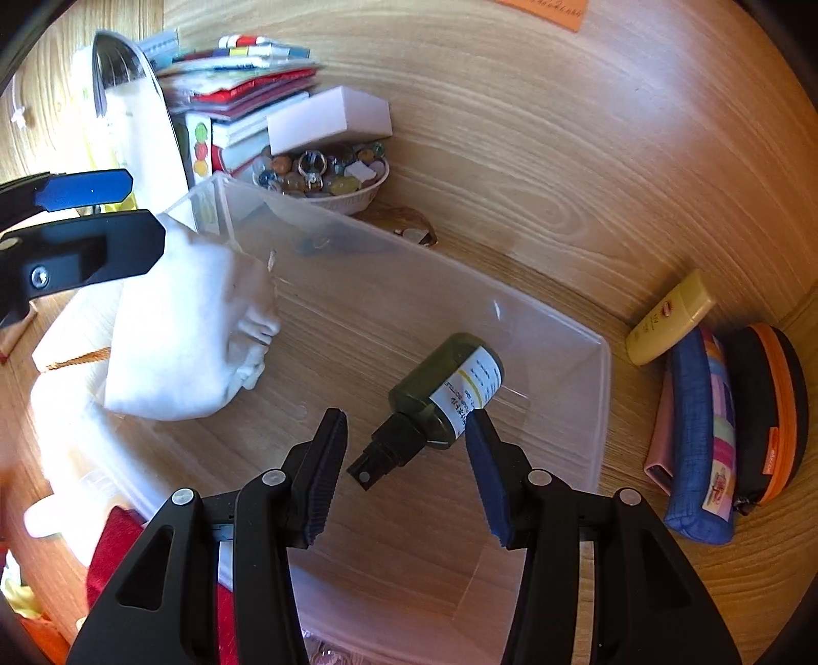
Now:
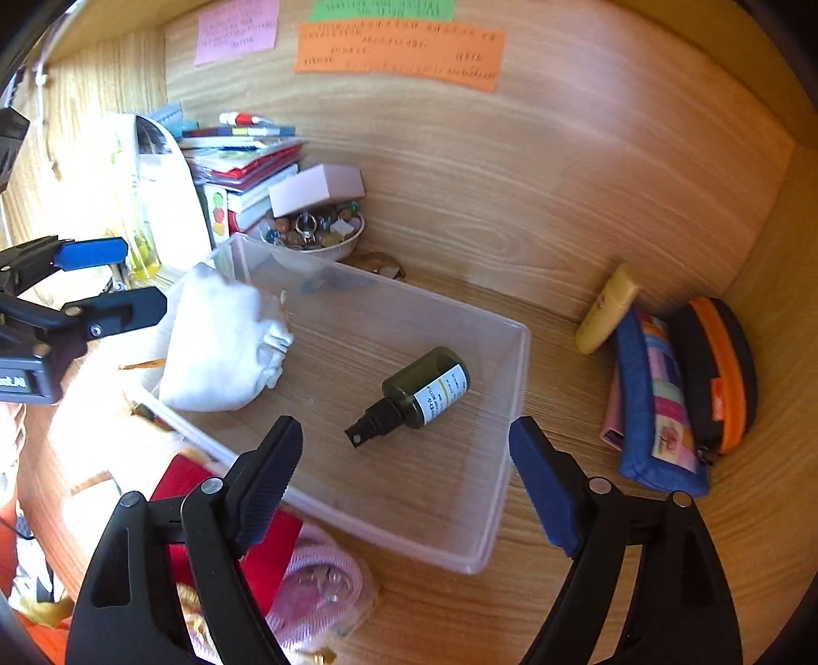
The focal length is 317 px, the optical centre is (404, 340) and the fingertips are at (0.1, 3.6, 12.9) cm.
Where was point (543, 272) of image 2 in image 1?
[602, 260]
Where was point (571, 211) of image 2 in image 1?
[648, 193]
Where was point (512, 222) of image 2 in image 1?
[576, 192]
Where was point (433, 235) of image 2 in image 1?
[476, 195]
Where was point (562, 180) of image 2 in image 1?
[644, 155]
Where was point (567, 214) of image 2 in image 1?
[643, 196]
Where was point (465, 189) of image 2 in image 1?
[525, 142]
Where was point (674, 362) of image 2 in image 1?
[730, 394]
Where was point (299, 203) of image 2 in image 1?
[306, 136]
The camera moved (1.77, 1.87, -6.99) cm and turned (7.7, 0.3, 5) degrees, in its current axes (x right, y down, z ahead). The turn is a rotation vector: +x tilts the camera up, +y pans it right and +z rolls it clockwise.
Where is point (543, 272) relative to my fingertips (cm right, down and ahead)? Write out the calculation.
Same point in image 1: (602, 260)
Lens distortion: too large to triangulate
Depth by eye ≈ 31.0 cm
Right of the camera ≈ 14.9 cm
Down from the camera ≈ -7.2 cm
From the fingertips = (right, down, depth) − fingertips = (14.9, -7.2, 31.0) − (0.1, 3.6, 12.9) = (14.8, -10.8, 18.1) cm
Between the fingers? no
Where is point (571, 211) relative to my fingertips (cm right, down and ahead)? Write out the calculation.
Same point in image 1: (648, 193)
Lens distortion: too large to triangulate
Depth by eye ≈ 25.3 cm
Right of the camera ≈ 16.0 cm
Down from the camera ≈ -12.3 cm
From the fingertips = (right, down, depth) − fingertips = (16.0, -12.3, 25.3) − (0.1, 3.6, 12.9) = (15.9, -15.9, 12.4) cm
Between the fingers? no
